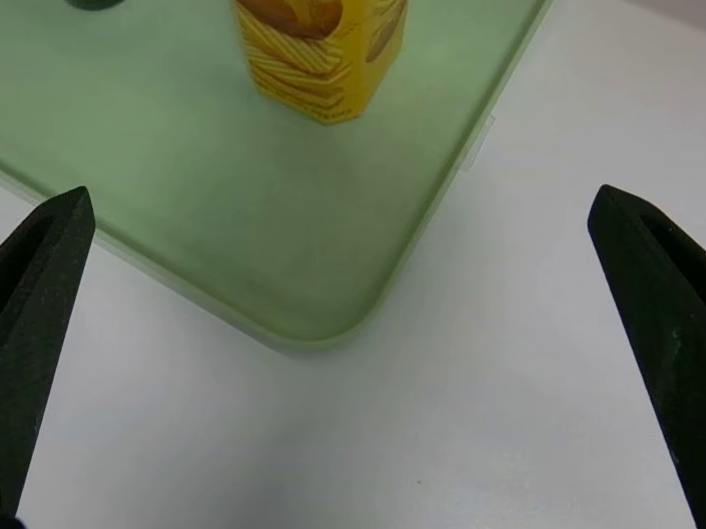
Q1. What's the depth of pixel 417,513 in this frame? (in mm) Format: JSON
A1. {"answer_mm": 266}

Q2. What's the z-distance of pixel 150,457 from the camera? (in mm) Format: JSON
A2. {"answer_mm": 269}

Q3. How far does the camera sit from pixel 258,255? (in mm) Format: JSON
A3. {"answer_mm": 289}

